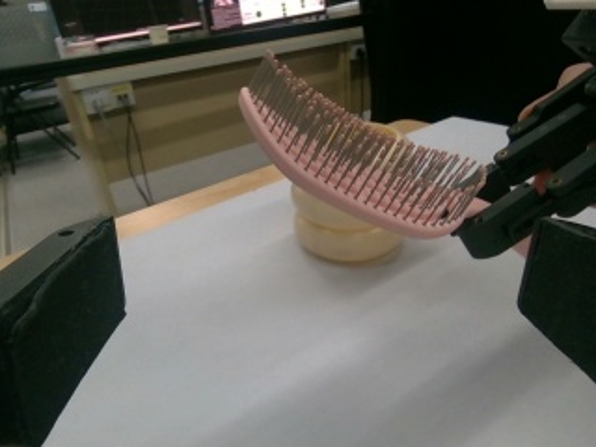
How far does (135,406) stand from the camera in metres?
0.241

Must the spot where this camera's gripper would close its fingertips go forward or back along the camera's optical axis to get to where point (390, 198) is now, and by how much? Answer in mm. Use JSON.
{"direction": "forward", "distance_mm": 67}

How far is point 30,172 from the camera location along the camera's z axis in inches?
109.31

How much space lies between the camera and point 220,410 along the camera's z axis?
0.236 metres

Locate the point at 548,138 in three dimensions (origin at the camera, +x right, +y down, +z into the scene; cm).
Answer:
(13.3, -4.5, 22.1)

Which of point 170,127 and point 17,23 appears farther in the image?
point 17,23

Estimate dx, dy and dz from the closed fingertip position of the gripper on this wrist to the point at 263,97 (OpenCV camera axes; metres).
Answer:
(-0.019, -0.055, 0.059)

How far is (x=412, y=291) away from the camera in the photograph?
0.319 metres

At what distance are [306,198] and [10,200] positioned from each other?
2.691 meters

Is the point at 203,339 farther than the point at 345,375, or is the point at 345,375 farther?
the point at 203,339

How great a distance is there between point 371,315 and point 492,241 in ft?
0.391

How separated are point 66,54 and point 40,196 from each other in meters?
1.246

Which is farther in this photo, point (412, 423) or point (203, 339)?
point (203, 339)

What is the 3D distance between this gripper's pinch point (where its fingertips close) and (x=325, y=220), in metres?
0.225

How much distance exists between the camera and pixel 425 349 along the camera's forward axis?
268 millimetres

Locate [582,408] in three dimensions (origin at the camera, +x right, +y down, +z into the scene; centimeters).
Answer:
(15.4, 10.1, 22.6)

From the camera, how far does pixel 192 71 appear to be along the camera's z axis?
1.536 m

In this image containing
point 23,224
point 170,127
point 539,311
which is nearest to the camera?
point 539,311

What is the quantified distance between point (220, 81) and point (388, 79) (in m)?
0.653

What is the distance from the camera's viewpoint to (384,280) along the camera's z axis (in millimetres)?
333

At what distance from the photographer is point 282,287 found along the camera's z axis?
332mm

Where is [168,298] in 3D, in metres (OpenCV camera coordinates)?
(-0.107, 0.062, 0.329)

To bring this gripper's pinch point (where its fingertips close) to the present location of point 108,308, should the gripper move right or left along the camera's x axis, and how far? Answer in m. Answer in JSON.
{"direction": "left", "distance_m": 0.044}

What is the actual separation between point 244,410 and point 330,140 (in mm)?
164

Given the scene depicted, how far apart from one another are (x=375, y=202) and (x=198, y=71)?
5.083 ft

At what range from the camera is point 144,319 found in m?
0.310

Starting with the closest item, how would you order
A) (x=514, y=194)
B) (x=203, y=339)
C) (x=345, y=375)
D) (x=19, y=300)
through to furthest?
(x=19, y=300)
(x=514, y=194)
(x=345, y=375)
(x=203, y=339)
